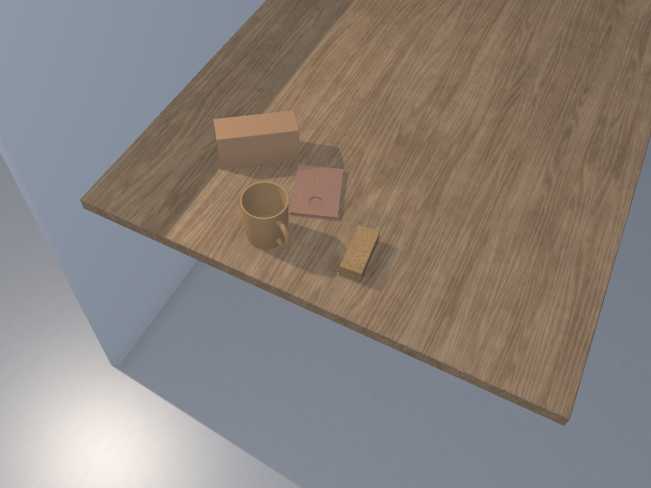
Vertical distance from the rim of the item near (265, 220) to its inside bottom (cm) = 9 centimetres
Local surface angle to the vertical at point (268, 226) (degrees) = 1 deg
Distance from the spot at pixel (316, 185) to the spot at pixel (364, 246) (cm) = 18 centimetres
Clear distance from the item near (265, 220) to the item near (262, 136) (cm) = 12 centimetres
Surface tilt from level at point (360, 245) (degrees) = 0 deg
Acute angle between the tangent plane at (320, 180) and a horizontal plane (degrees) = 0 deg
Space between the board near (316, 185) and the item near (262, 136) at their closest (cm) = 2 centimetres
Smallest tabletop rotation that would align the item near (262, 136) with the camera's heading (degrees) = 76 deg
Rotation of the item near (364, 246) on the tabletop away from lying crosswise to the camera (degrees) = 69 deg
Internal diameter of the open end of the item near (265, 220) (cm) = 8 centimetres
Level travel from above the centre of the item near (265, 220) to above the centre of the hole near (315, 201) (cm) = 11 centimetres
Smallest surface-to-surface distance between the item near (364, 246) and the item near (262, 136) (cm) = 21 centimetres
